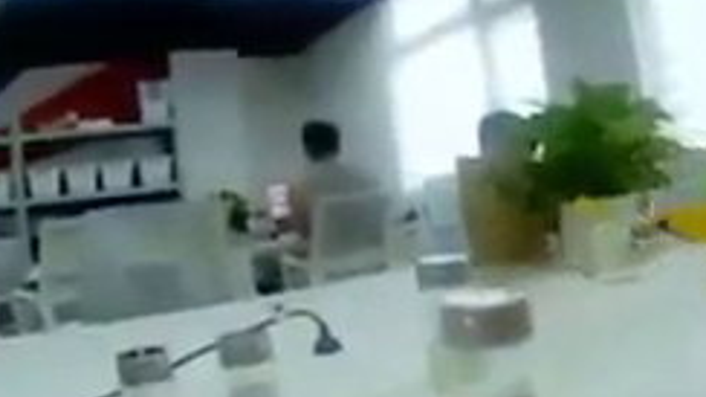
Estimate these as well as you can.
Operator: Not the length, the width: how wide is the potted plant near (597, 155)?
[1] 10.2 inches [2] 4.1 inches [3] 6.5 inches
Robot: 1
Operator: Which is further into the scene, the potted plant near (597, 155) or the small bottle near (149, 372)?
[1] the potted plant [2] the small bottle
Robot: 1
